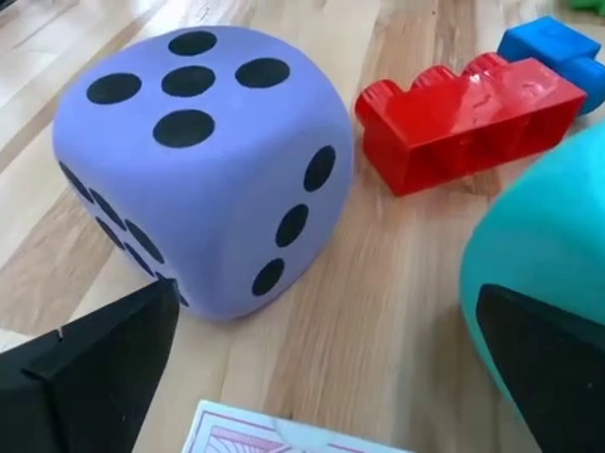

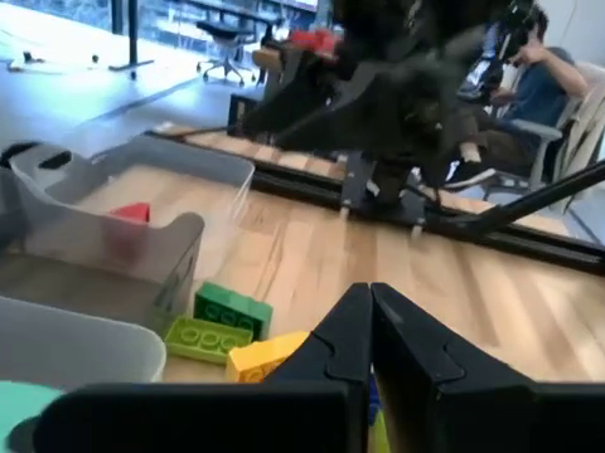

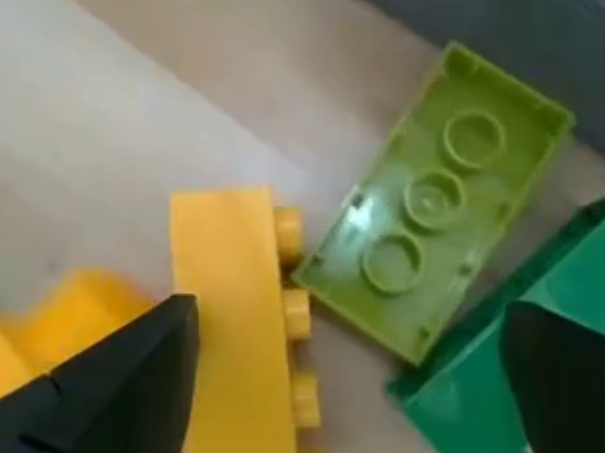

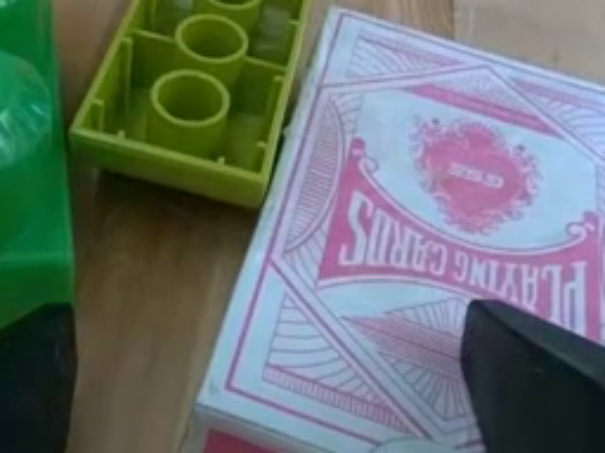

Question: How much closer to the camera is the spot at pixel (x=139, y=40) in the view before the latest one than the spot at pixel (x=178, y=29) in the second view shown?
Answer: 446.7 cm.

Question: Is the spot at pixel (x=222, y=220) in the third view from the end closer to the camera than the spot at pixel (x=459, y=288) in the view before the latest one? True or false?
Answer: False.

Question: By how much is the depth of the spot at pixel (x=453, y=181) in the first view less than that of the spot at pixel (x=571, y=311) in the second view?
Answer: 27.3 cm.

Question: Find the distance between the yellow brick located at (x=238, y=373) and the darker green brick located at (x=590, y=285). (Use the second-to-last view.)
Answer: 6.3 cm.

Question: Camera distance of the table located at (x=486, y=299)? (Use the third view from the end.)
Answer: 46.8 cm.

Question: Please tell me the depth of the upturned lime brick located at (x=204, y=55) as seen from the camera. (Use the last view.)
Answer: 13.3 cm.

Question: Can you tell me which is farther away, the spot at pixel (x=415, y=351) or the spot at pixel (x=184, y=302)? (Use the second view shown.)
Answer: The spot at pixel (x=184, y=302).

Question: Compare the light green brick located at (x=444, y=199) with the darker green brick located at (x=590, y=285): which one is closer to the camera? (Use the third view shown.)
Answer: The darker green brick.

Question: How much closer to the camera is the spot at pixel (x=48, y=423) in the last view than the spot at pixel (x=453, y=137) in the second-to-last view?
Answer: 4.6 cm.

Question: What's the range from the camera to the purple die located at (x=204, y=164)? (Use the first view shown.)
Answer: 10.4 cm.

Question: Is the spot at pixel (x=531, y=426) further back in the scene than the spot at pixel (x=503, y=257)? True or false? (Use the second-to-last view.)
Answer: False.

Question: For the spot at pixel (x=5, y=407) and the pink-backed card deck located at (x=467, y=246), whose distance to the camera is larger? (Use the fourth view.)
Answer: The pink-backed card deck located at (x=467, y=246).

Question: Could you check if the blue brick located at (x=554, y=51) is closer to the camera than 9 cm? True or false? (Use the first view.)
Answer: False.

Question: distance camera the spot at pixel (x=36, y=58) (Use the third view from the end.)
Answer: 381.3 cm.

